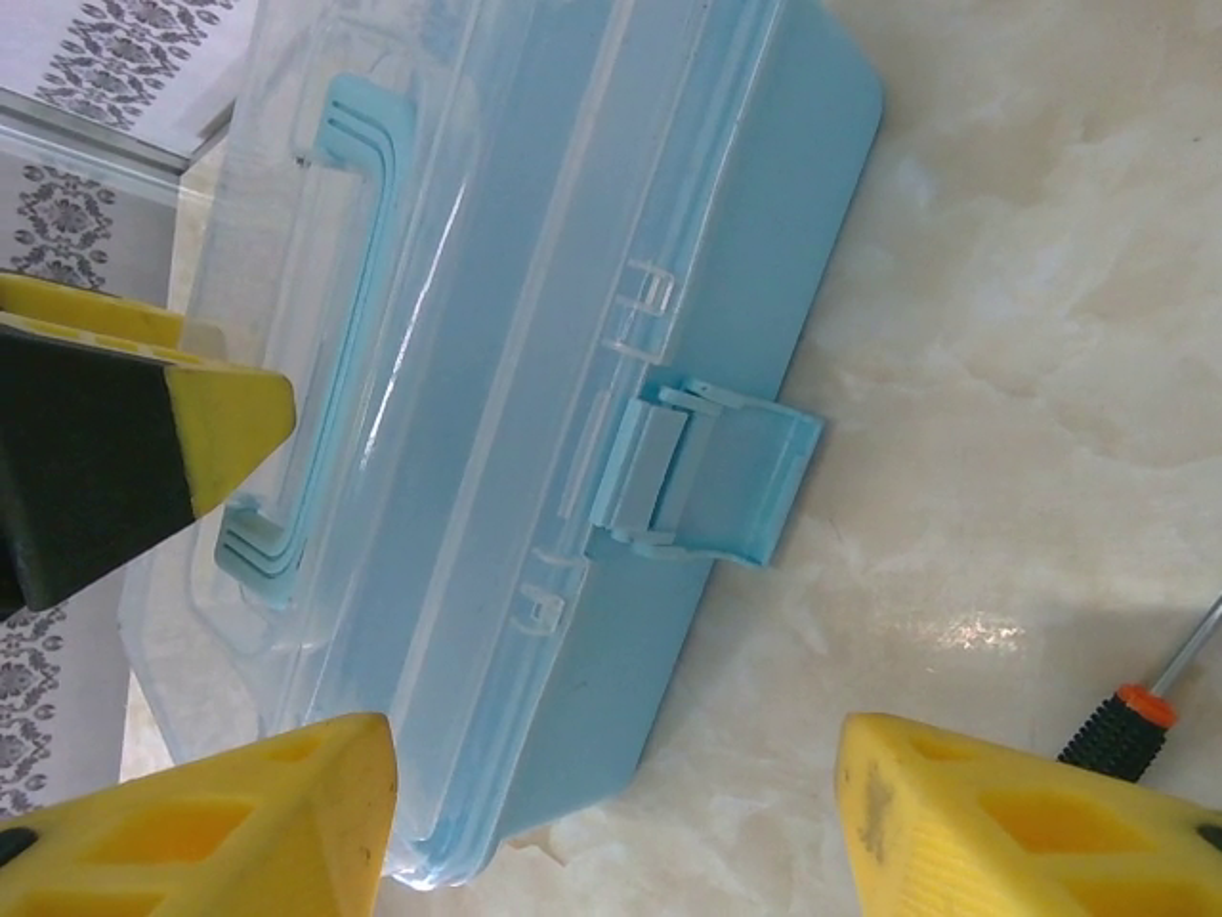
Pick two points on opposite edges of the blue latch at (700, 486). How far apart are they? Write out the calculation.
True size ≈ 4.5 cm
Endpoints: (676, 559), (732, 392)
Size in the image = sqrt((732 - 676)^2 + (559 - 392)^2) = 176 px
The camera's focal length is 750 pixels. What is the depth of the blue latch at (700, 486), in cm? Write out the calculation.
Depth = focal length * true size / size in the image = 750 * 4.5 / 176 = 19.2 cm
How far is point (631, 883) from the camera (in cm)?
25.2
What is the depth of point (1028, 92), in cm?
19.1
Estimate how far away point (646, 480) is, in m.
0.178
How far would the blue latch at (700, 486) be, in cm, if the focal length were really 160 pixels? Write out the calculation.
Depth = focal length * true size / size in the image = 160 * 4.5 / 176 = 4.1 cm
